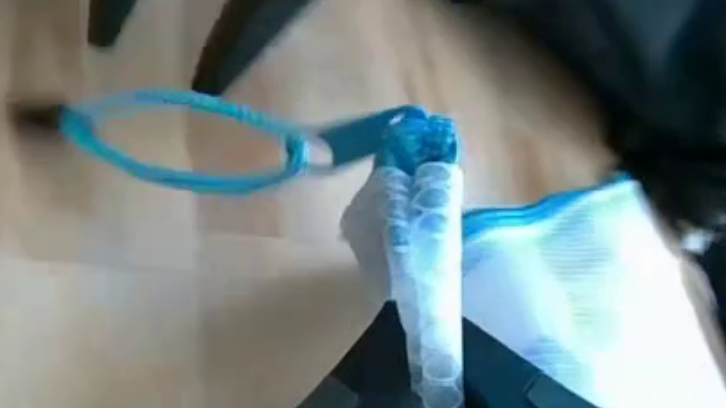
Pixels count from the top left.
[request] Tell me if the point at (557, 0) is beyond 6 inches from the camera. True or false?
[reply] true
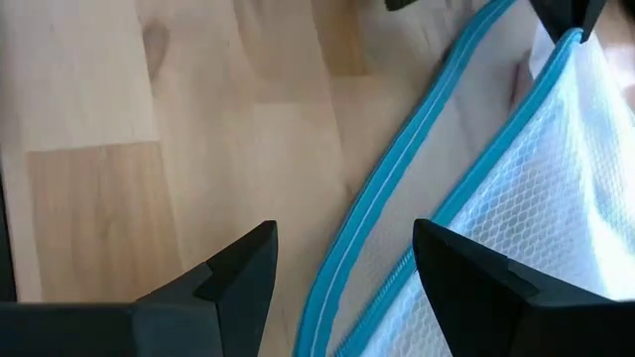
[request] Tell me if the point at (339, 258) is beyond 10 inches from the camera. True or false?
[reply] false
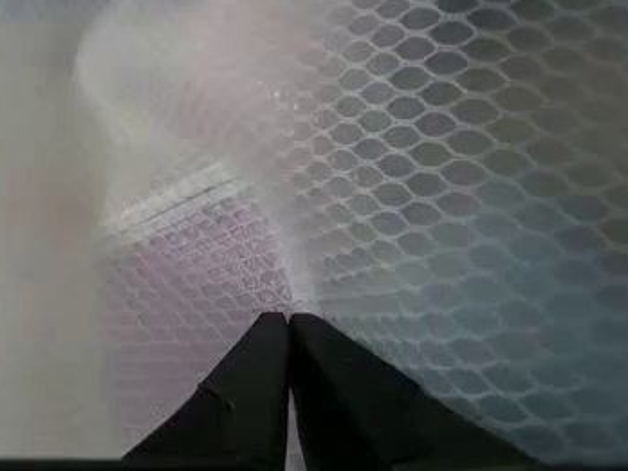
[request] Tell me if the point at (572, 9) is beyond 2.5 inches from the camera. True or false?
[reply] true
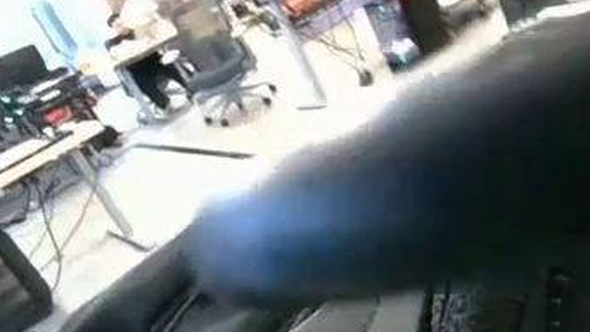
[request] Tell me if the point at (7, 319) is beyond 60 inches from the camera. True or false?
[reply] true
